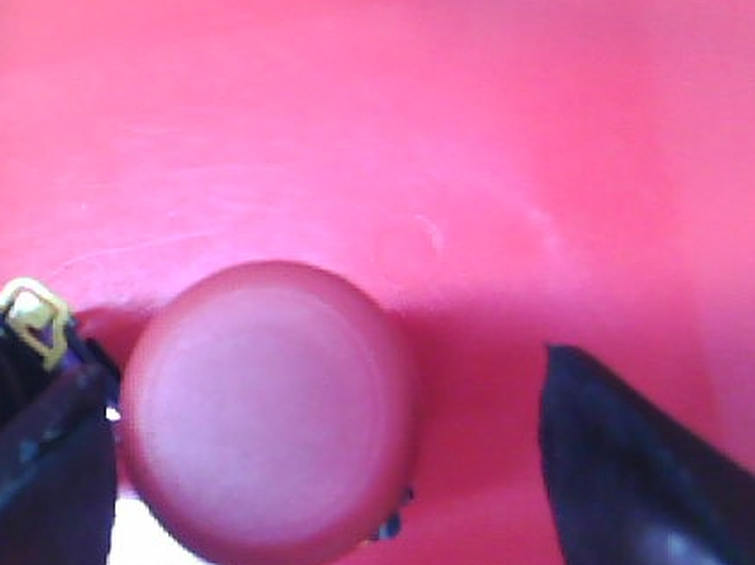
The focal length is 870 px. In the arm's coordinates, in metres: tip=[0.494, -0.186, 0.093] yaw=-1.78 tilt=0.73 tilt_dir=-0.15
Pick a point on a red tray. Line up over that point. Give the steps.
Red tray: pixel (525, 62)
Going straight down, the gripper lands at: (339, 424)
Gap right in the picture ~ 0.041 m
Gap up in the picture ~ 0.086 m
Picture right, in the arm's axes = (cos(yaw), sin(yaw)) = (cos(-1.78), sin(-1.78)) = (-0.208, -0.978)
Picture up, in the arm's axes = (-sin(yaw), cos(yaw)) = (0.978, -0.208)
Move = gap right * picture right + gap up * picture up = 0.041 * (-0.208, -0.978) + 0.086 * (0.978, -0.208) = (0.076, -0.058) m
New position = tip + move = (0.494, -0.186) + (0.076, -0.058) = (0.570, -0.244) m
Length of the move = sqrt(0.076**2 + (-0.058)**2) = 0.096 m
Lined up before the move (within 0.02 m)? 0.096 >= 0.02, so no
